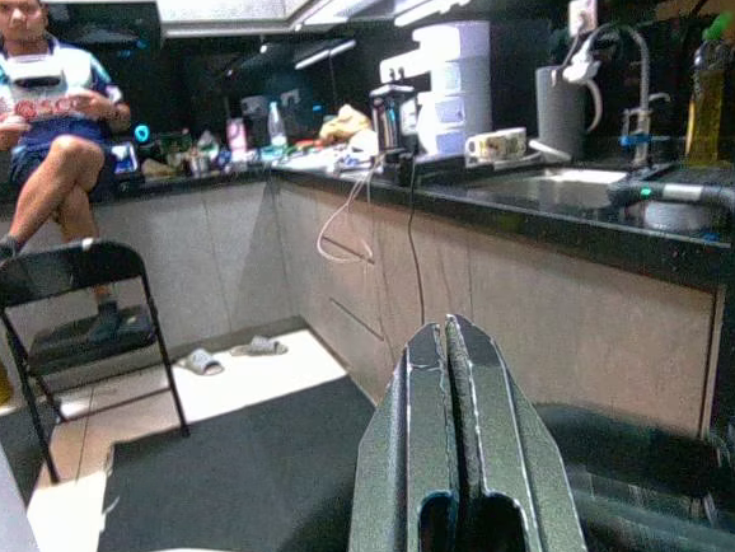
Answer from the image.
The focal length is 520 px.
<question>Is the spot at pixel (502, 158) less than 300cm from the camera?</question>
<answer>Yes</answer>
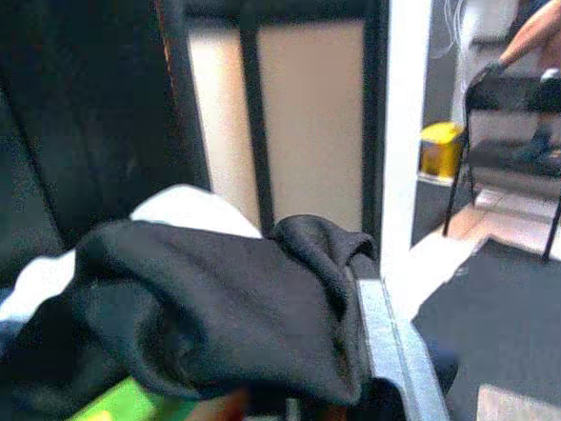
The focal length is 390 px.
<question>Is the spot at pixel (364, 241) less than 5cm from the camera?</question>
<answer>No</answer>
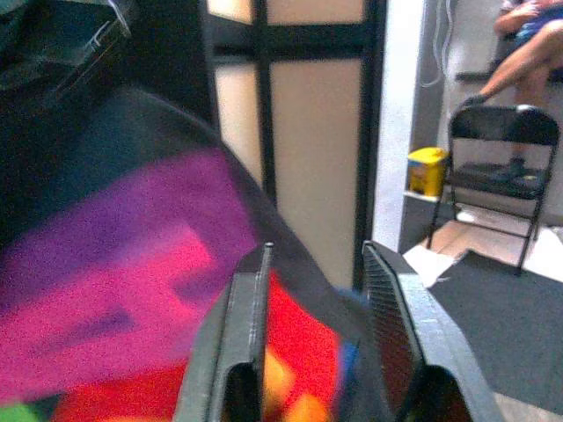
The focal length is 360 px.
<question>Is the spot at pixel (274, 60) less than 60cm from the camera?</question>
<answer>No</answer>
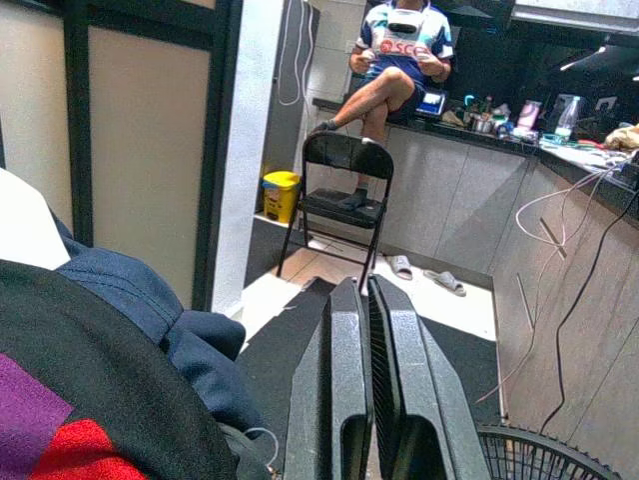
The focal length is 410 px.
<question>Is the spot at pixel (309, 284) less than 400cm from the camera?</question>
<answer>Yes</answer>
